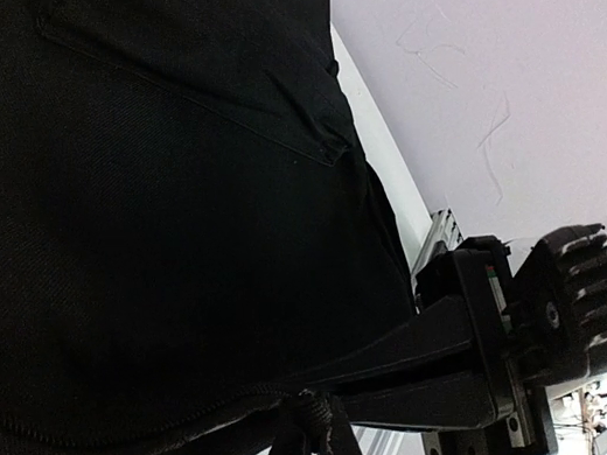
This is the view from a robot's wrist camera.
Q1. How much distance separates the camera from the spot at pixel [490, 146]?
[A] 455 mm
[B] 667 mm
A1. B

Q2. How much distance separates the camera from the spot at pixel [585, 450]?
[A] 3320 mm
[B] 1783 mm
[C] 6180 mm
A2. B

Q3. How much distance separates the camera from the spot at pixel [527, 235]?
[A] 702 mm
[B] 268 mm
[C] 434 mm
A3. A

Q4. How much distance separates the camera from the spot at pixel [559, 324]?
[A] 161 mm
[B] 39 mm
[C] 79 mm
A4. C

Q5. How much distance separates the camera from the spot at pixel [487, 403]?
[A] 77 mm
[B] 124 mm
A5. B

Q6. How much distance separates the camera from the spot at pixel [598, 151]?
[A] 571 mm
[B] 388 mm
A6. A

